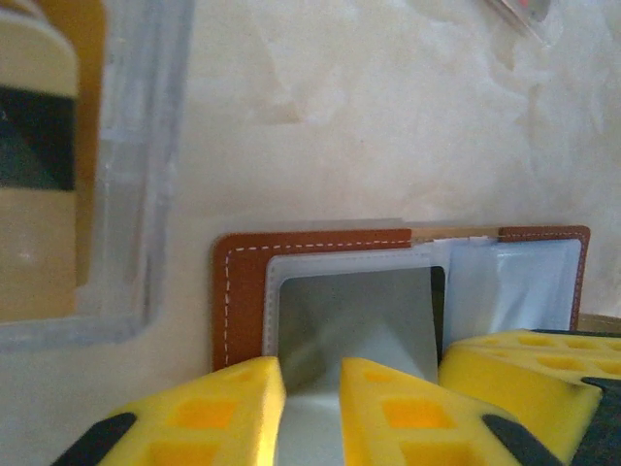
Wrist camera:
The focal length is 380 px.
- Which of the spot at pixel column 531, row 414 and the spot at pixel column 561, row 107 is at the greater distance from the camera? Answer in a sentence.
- Of the spot at pixel column 531, row 414 and the spot at pixel column 561, row 107, the one farther from the camera is the spot at pixel column 561, row 107.
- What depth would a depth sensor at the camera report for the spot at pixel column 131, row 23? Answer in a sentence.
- The camera is separated from the spot at pixel column 131, row 23 by 7.1 cm.
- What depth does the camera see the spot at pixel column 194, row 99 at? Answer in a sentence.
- From the lens, the spot at pixel column 194, row 99 is about 8.0 cm away.
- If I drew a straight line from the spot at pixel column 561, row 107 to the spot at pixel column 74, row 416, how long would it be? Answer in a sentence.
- The segment joining the spot at pixel column 561, row 107 and the spot at pixel column 74, row 416 has a length of 18.4 cm.
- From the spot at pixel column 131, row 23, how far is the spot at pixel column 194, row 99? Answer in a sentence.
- The estimated distance from the spot at pixel column 194, row 99 to the spot at pixel column 131, row 23 is 1.7 cm.
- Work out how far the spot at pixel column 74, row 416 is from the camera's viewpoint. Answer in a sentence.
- Relative to the camera, the spot at pixel column 74, row 416 sits at a depth of 7.7 cm.
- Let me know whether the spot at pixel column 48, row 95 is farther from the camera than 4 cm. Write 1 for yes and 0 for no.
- 1
